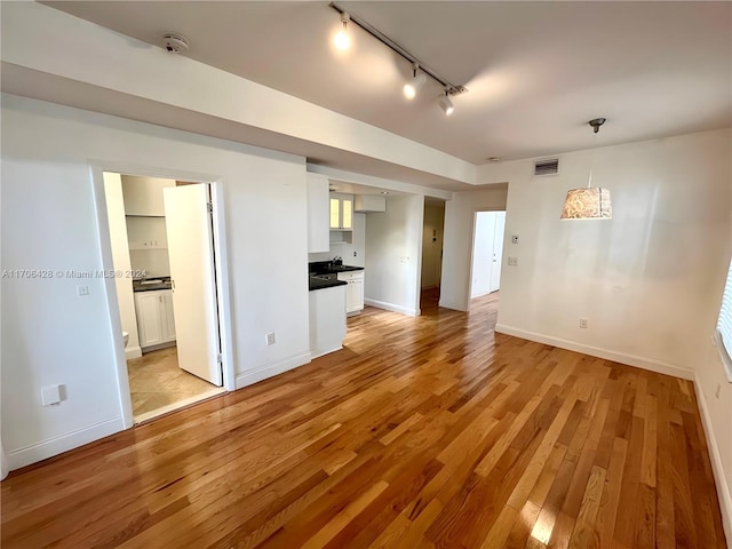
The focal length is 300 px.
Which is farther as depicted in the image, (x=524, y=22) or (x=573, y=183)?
(x=573, y=183)

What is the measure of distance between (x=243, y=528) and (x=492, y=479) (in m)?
1.54

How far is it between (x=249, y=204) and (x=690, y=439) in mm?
4245

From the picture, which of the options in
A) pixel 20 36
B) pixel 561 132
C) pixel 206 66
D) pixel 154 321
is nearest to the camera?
pixel 20 36

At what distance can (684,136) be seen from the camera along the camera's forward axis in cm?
322

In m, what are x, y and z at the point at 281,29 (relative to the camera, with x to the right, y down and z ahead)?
(-0.46, -1.35, 1.64)

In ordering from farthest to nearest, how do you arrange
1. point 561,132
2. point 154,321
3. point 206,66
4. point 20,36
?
1. point 154,321
2. point 561,132
3. point 206,66
4. point 20,36

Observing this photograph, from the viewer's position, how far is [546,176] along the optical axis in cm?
417

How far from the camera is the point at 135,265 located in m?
3.97

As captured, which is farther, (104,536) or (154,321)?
(154,321)

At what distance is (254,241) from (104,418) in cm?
181

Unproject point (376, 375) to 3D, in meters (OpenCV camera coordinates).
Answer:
(0.12, 1.14, 3.37)

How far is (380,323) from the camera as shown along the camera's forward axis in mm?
5352

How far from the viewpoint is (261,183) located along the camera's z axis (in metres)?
2.95

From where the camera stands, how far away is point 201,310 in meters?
2.99

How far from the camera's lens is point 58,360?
81.4 inches

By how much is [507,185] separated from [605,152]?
1362mm

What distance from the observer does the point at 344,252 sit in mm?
6133

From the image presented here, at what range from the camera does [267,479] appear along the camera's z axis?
6.39 feet

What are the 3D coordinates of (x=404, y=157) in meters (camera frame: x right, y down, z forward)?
(0.45, -1.36, 3.48)

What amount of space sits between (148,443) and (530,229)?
4989 millimetres

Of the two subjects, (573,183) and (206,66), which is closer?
(206,66)

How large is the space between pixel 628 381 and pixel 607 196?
2130 mm
